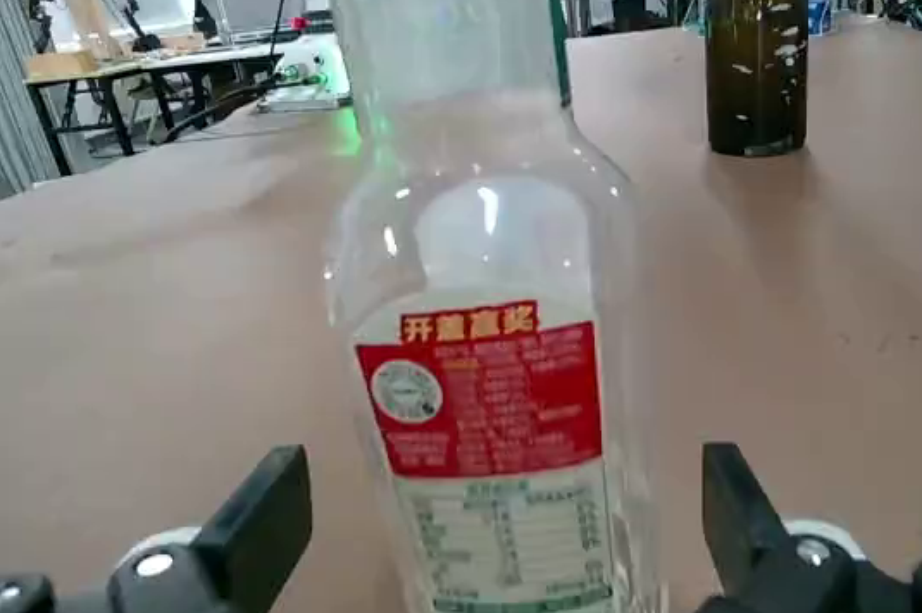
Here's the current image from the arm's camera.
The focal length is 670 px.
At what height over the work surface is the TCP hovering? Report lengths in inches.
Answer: 2.6
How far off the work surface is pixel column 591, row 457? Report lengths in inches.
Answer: 3.4
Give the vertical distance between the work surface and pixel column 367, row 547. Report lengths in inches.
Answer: 0.0
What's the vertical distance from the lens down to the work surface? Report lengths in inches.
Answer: 6.7
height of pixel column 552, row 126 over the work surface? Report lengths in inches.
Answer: 5.7
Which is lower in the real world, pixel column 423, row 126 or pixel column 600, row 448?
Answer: pixel column 600, row 448
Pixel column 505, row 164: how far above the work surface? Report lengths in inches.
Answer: 5.5
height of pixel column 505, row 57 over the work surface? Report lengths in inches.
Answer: 6.2
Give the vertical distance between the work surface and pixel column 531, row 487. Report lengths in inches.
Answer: 3.3
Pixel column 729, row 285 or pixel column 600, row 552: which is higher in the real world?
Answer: pixel column 600, row 552
